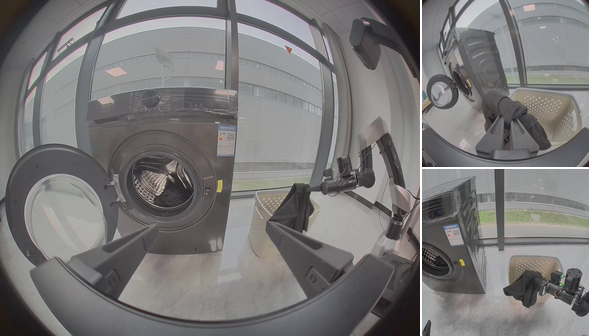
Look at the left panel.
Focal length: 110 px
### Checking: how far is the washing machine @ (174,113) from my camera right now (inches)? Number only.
13.3

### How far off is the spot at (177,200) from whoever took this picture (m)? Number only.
0.592

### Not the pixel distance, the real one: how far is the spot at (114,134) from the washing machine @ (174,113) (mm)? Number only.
241

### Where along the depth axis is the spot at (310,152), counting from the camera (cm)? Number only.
124.4

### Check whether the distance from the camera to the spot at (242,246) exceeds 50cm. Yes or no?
Yes

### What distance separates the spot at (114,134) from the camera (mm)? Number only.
331

